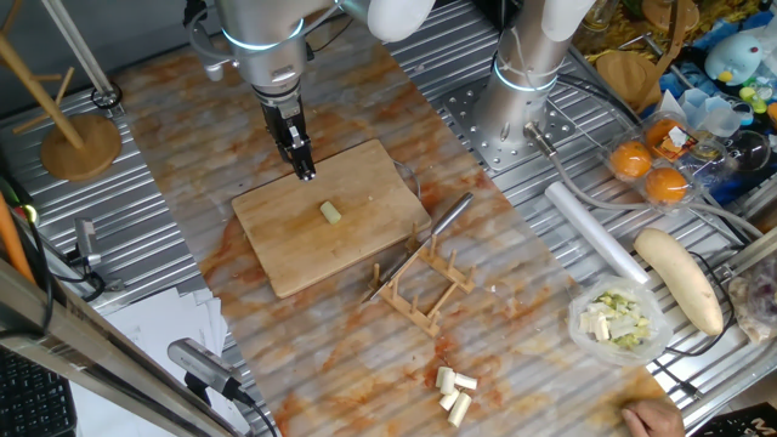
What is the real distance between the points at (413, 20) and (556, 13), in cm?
36.2
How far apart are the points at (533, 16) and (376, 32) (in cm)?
41.5
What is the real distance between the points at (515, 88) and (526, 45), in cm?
10.6
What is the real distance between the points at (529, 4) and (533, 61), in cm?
11.4
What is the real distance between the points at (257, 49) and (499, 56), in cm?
55.1
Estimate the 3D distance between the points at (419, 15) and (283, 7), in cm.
15.7
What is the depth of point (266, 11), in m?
0.632
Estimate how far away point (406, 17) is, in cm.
63.5
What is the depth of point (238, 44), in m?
0.684
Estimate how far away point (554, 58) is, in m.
1.015
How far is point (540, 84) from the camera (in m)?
1.070
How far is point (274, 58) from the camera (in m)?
0.698
